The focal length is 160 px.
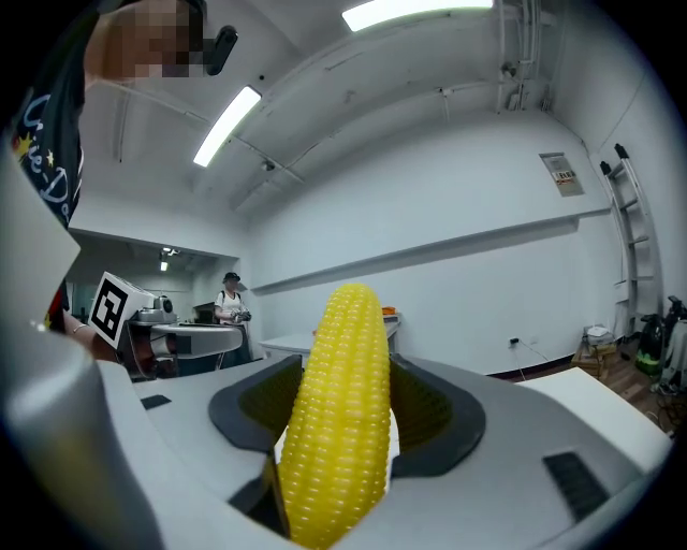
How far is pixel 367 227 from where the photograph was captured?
1830 mm

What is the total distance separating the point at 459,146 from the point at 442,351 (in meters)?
2.25

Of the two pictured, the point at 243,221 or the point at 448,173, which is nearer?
the point at 448,173

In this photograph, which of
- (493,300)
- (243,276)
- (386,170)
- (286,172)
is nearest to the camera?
(493,300)

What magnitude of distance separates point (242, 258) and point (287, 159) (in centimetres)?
208.7

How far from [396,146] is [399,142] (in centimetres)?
8.1

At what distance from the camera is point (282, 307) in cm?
261.0

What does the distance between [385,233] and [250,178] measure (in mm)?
2603

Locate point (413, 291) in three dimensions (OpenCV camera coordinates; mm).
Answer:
(732, 189, 1619)

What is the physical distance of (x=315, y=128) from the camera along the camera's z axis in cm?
176.9

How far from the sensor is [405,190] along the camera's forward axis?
5.329ft

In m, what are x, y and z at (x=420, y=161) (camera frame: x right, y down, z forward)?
(0.874, -1.285, 1.544)

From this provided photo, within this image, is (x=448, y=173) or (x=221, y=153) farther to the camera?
(x=221, y=153)

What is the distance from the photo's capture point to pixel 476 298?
1.30 meters

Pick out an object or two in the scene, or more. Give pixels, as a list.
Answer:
- yellow cob (341,408)

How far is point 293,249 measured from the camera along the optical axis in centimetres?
242.5

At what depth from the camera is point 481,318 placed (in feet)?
4.11

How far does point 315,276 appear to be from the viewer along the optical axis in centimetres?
229.6
